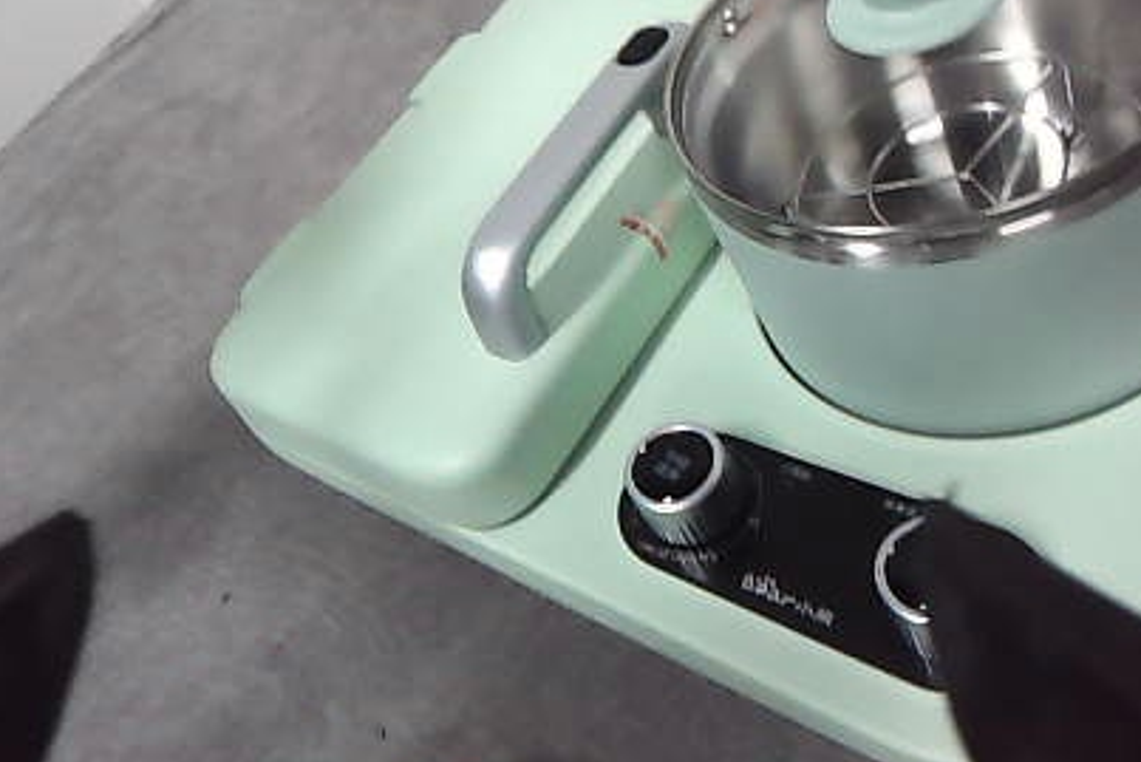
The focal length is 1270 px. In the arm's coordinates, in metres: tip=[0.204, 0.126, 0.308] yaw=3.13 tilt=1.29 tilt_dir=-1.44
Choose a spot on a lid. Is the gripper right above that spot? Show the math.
Lid: pixel (966, 77)
Going straight down, the gripper lands: below the image
Error right in the image ≈ 0.076 m
Error up in the image ≈ 0.234 m
Image right, in the arm's axes = (cos(yaw), sin(yaw)) = (cos(3.13), sin(3.13)) = (-1.000, 0.012)
Image up, in the arm's axes = (-sin(yaw), cos(yaw)) = (-0.012, -1.000)
Move = error right × image right + error up × image up = 0.076 × (-1.000, 0.012) + 0.234 × (-0.012, -1.000) = (-0.079, -0.233) m
Goal = tip + move = (0.204, 0.126) + (-0.079, -0.233) = (0.125, -0.107) m
Length of the move = √((-0.079)² + (-0.233)²) = 0.246 m
Lined up (within 0.02 m)? 0.246 ≥ 0.02, so no
